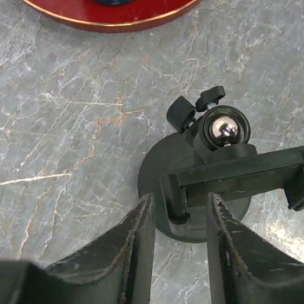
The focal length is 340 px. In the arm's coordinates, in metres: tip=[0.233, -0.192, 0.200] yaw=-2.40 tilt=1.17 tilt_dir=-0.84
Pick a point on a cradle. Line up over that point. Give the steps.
Cradle: at (180, 210)
Spot straight below the gripper: (180, 201)
Offset right in the picture: about -0.001 m
Offset up in the picture: about -0.004 m
Picture right, in the arm's axes = (cos(yaw), sin(yaw)) = (cos(-2.40), sin(-2.40)) = (-0.737, -0.675)
Picture up, in the arm's axes = (-sin(yaw), cos(yaw)) = (0.675, -0.737)
Move = offset right * picture right + offset up * picture up = -0.001 * (-0.737, -0.675) + (-0.004) * (0.675, -0.737) = (-0.002, 0.004) m
New position = tip + move = (0.233, -0.192) + (-0.002, 0.004) = (0.231, -0.188) m
Distance to move = sqrt((-0.002)^2 + 0.004^2) = 0.004 m
Lined up before moving (within 0.02 m)? 0.004 < 0.02, so yes
